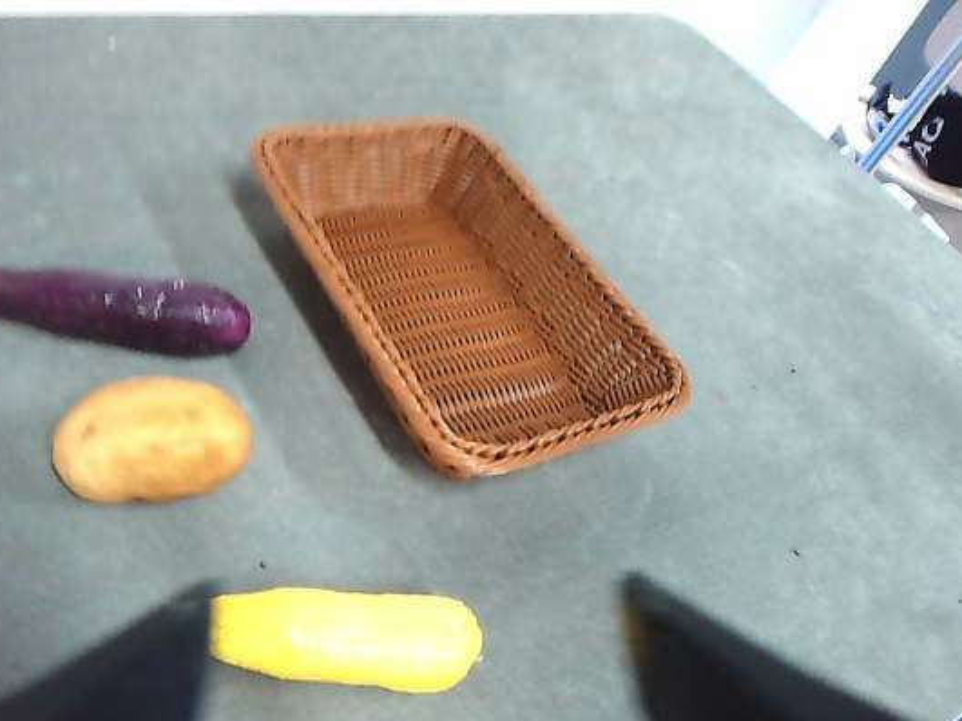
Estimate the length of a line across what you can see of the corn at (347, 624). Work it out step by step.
True span ≈ 4.1 cm
Edges: (344, 683), (349, 591)
Span in pixels = √((349 - 344)² + (683 - 591)²) = 92 px
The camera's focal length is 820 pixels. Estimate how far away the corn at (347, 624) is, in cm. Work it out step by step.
Depth = focal length × true span / span in pixels = 820 × 4.1 / 92 = 36.5 cm
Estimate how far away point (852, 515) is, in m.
0.578
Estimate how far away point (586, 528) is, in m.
0.501
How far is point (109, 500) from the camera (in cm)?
40.6
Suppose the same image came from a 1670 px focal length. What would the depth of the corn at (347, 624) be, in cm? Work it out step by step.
Depth = focal length × true span / span in pixels = 1670 × 4.1 / 92 = 74.4 cm
